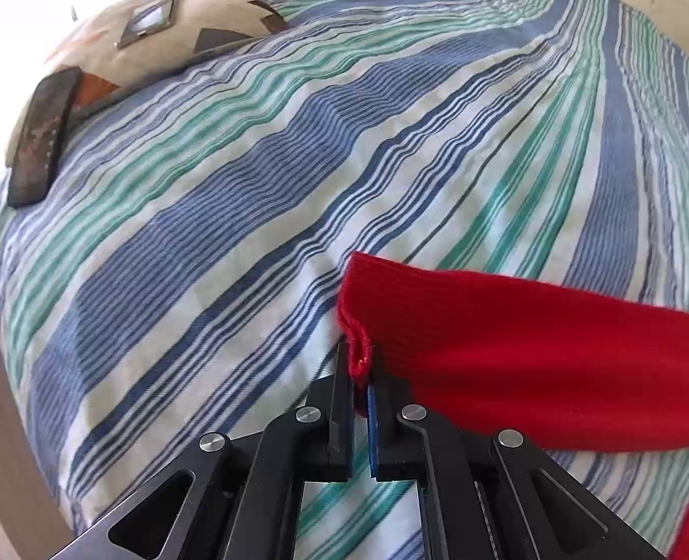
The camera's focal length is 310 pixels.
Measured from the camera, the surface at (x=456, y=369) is 11 cm away.
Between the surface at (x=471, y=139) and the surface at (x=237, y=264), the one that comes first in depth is the surface at (x=237, y=264).
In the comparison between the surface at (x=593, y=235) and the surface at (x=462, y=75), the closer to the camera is the surface at (x=593, y=235).
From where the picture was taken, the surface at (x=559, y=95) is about 23 cm away.
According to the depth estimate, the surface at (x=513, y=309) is 12 cm from the camera.
